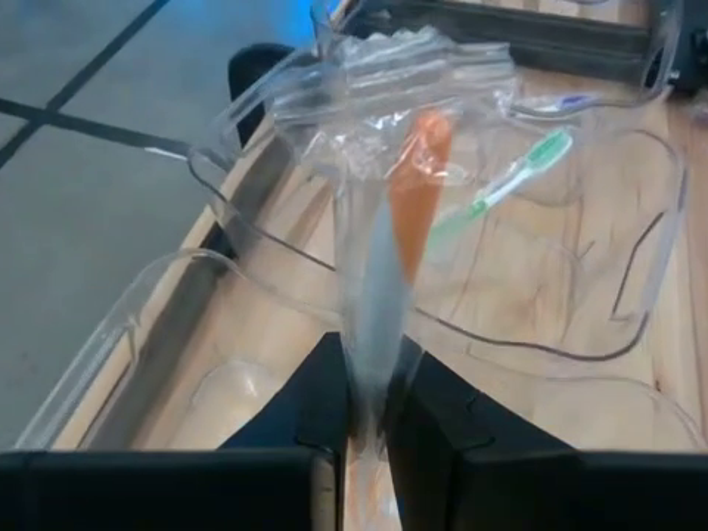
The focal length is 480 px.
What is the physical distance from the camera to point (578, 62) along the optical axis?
1.613 feet

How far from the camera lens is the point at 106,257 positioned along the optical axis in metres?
1.364

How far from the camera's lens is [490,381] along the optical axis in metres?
0.310

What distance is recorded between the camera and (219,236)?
357mm

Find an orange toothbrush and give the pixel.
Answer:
(409, 221)

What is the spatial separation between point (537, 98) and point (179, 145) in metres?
1.427

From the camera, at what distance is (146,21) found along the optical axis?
2.091 m

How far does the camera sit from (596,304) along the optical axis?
13.49 inches

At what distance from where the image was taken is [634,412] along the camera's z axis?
11.82 inches

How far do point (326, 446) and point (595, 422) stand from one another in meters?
0.290

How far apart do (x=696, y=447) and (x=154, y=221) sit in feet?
4.720

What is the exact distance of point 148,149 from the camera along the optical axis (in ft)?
5.323

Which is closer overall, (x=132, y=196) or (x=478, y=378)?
(x=478, y=378)

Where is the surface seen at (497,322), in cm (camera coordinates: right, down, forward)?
(9.8, 3.9, 33.4)

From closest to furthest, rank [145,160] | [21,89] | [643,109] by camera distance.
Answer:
[643,109], [145,160], [21,89]

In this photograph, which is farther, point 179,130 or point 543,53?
point 179,130

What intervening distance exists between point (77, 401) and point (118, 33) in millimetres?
2258

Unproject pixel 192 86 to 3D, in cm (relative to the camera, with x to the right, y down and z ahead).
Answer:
(-62.7, -69.4, 181.5)
